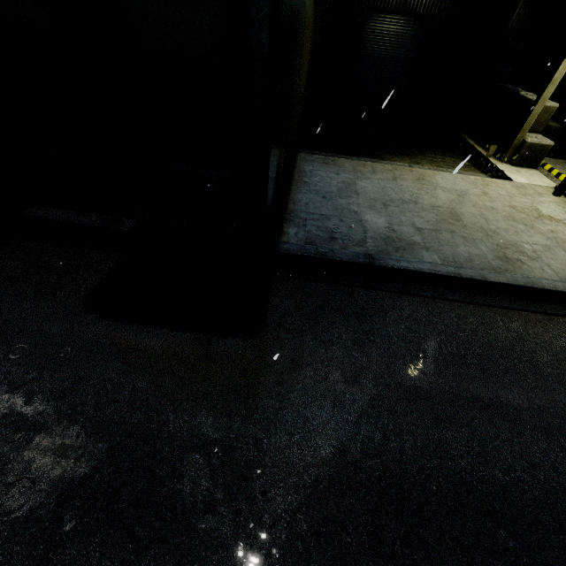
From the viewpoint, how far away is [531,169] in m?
10.8

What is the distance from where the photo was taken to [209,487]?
2867 mm

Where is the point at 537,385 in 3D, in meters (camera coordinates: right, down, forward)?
(3.65, 1.47, 4.07)

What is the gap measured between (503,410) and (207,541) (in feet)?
12.6

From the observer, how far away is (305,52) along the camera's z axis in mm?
6297

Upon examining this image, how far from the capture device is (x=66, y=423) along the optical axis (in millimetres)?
3172

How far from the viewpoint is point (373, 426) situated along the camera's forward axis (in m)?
3.45

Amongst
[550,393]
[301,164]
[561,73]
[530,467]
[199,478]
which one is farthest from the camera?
[561,73]

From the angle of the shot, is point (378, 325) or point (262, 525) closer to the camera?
point (262, 525)

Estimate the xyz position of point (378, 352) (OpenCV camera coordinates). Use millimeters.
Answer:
(1433, 1037, 4227)

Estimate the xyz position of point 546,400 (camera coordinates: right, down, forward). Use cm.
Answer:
(363, 162, 391)

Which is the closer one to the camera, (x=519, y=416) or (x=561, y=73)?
(x=519, y=416)

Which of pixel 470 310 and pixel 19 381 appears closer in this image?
pixel 19 381

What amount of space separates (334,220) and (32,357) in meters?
5.67

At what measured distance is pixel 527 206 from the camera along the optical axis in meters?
7.79

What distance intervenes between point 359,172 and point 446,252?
3869 millimetres

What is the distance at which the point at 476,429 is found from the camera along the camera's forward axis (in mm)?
3533

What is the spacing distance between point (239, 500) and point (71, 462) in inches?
70.0

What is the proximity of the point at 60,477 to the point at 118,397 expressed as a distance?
85 cm

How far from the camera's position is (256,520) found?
2.72 meters

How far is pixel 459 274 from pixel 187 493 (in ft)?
17.7

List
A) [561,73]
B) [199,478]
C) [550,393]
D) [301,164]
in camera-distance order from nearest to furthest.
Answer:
[199,478], [550,393], [301,164], [561,73]

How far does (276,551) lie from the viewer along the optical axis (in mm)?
2574
